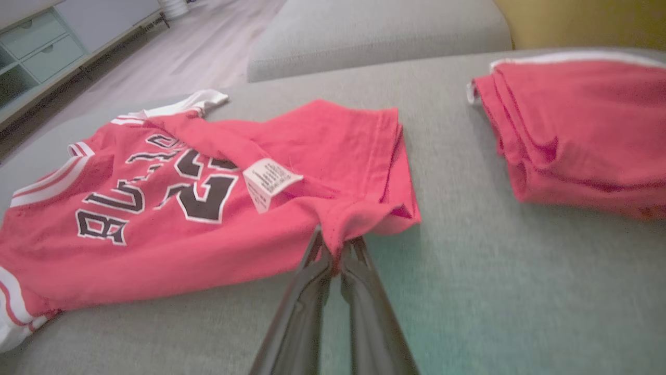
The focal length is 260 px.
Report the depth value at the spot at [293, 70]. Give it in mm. 533
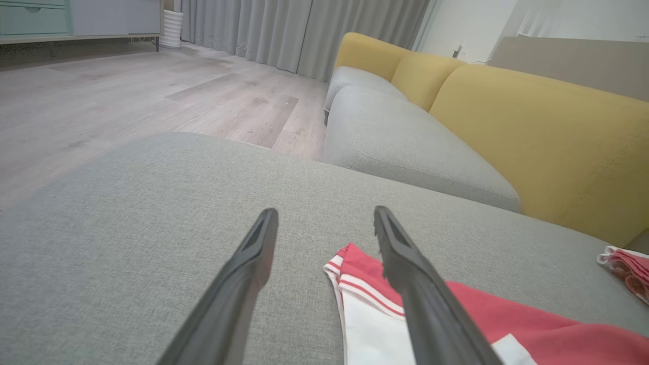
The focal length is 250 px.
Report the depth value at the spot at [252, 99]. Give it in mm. 1893
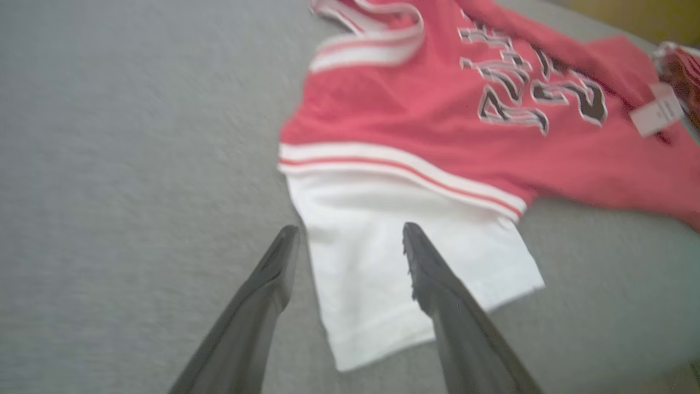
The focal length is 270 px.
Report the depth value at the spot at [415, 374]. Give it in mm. 147
